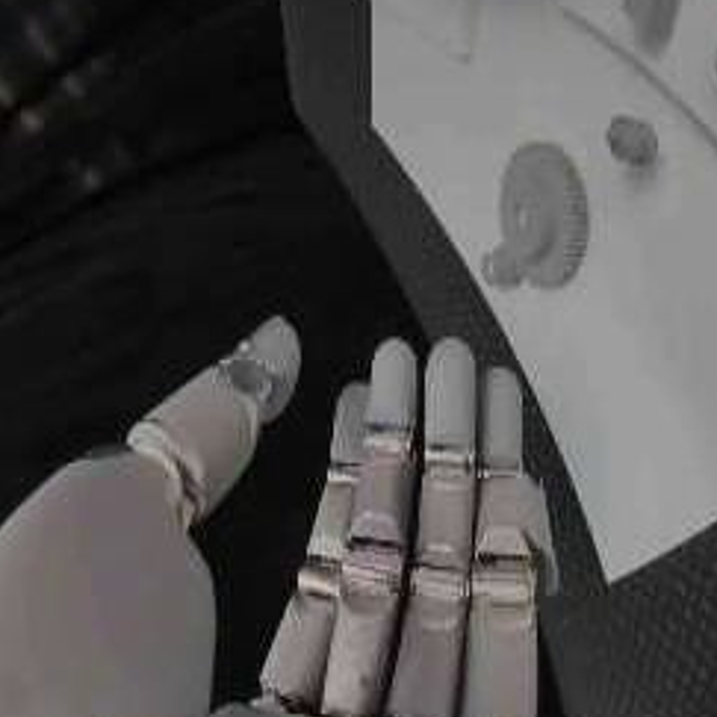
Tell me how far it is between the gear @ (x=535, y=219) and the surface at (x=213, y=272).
90.0 cm
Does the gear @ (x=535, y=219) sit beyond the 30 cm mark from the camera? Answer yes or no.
no
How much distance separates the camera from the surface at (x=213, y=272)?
97.2 cm
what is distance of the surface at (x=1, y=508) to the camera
60.7 cm
